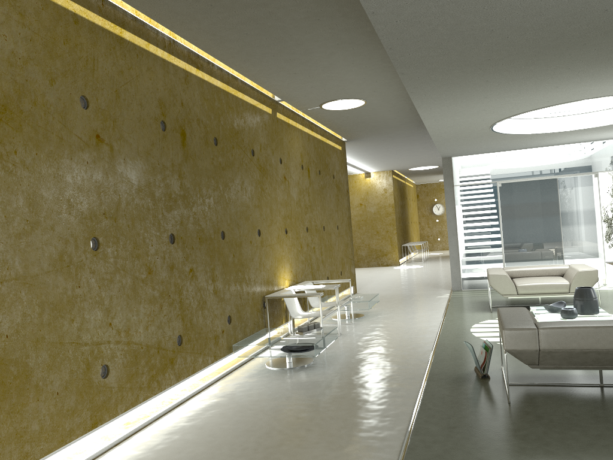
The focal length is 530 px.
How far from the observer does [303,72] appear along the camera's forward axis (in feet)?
20.6

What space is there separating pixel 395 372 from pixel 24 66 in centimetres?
398

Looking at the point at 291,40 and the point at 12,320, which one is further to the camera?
the point at 291,40

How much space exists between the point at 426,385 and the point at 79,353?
9.32 feet

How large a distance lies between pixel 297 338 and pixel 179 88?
2.79 meters

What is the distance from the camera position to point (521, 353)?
4.01 meters

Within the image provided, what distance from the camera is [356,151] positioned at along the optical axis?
43.0 ft

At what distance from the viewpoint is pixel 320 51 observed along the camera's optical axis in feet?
18.3

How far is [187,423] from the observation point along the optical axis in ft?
13.6

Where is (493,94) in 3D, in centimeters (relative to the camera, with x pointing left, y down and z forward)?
(-196, -142, 557)

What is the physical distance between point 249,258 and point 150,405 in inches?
92.3

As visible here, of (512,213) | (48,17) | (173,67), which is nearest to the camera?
(48,17)

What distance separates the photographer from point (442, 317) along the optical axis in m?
7.83

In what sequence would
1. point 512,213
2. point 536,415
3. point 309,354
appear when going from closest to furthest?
point 536,415 < point 309,354 < point 512,213

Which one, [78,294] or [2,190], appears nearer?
[2,190]

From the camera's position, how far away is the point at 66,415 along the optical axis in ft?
11.0

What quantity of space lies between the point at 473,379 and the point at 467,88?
2761 millimetres

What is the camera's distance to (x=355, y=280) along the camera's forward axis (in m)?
11.5

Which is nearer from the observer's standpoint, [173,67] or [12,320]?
[12,320]

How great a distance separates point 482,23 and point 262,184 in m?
3.83

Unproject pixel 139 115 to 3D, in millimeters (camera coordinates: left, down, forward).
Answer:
(1371, -943, 4366)

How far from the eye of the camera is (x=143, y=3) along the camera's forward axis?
13.6ft

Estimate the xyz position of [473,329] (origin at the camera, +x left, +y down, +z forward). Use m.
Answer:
(-2.14, 1.28, 6.82)
